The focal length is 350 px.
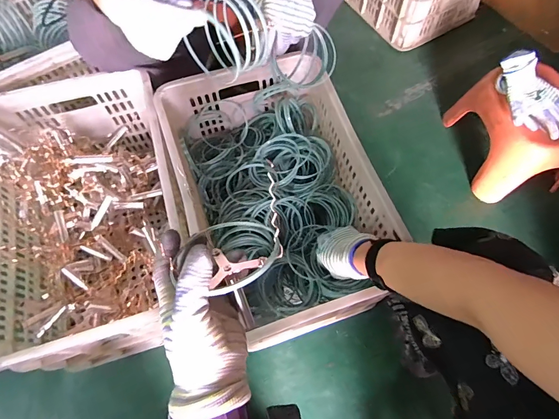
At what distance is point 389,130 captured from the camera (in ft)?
3.276

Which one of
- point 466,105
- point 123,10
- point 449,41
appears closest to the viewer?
point 123,10

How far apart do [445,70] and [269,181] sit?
803 mm

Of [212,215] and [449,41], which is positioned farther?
[449,41]

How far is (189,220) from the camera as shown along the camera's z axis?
62.5 cm

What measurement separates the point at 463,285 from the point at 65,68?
0.936 metres

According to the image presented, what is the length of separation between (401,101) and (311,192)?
533 millimetres

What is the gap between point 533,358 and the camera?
0.269 m

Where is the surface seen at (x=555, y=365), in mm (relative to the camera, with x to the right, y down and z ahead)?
(203, 115, 255)

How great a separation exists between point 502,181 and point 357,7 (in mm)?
800

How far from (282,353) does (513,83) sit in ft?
2.557

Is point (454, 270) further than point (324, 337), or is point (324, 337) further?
point (324, 337)

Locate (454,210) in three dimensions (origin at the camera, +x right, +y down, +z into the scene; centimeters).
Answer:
(44.8, 0.3, 89.3)

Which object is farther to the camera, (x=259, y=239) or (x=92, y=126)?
(x=92, y=126)

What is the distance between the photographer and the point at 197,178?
828mm

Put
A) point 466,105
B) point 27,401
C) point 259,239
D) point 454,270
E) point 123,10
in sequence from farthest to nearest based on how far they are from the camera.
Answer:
point 466,105 → point 27,401 → point 259,239 → point 123,10 → point 454,270

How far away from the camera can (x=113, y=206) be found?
30.78 inches

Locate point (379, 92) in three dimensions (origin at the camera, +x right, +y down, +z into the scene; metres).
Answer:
(0.304, -0.355, 1.067)

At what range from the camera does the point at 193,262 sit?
29.3 cm

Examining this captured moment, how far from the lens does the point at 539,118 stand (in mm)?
741

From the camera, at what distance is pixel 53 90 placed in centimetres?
79.6

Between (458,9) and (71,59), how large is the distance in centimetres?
114.0

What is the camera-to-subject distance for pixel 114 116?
85.7cm
